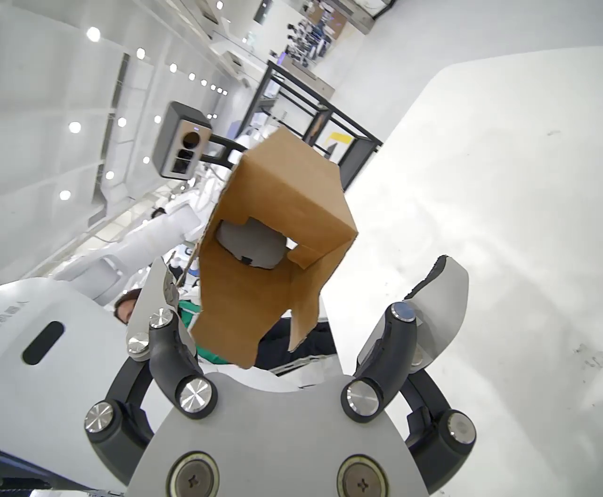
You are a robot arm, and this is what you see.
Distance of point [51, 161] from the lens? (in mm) Point [51, 161] sits about 3544 mm away.
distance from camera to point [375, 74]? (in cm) Around 253 cm.
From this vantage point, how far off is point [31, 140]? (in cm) Point [31, 140] sits about 309 cm away.
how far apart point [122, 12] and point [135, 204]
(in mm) 3814 mm or so.
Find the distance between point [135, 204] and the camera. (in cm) About 571 cm.
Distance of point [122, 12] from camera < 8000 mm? yes
